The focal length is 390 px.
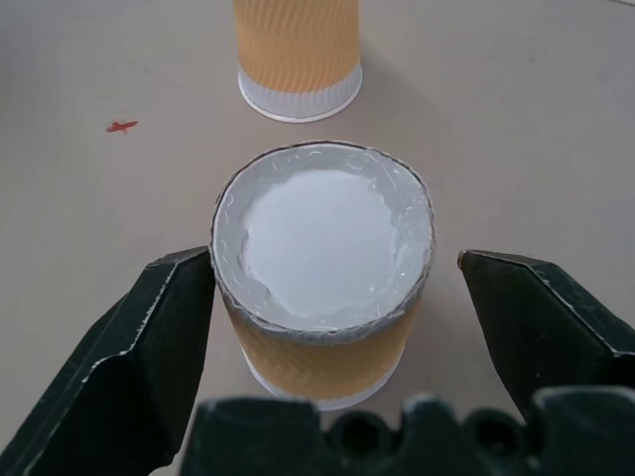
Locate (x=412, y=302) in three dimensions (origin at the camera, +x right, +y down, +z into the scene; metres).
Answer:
(0.020, 0.013, 0.080)

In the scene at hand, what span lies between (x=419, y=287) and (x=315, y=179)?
3.7 cm

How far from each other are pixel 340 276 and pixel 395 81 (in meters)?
0.199

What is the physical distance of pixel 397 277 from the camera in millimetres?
83

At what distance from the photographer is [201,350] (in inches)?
3.49

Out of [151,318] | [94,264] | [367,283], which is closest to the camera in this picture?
[151,318]

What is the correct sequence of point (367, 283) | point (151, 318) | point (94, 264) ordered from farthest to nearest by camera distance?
point (94, 264) > point (367, 283) > point (151, 318)

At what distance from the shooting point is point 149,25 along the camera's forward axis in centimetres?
27.8

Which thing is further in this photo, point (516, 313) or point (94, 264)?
point (94, 264)

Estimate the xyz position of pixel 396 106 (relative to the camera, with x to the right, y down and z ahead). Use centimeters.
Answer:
(5.1, -7.9, 23.5)

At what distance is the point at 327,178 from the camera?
0.098 m

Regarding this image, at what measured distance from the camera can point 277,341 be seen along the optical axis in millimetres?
84

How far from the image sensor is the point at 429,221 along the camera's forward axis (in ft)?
0.288

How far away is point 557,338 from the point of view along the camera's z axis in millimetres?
66

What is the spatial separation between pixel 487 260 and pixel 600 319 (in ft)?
0.105

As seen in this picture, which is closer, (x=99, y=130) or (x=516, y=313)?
(x=516, y=313)

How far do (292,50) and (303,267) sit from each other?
0.134m

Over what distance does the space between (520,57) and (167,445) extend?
29.9 cm

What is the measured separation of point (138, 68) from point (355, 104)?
0.144 meters

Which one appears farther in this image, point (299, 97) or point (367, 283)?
point (299, 97)

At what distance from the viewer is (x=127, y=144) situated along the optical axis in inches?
8.65

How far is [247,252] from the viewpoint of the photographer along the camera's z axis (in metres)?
0.087

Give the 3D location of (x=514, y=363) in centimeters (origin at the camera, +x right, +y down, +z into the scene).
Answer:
(4.1, 2.5, 7.8)
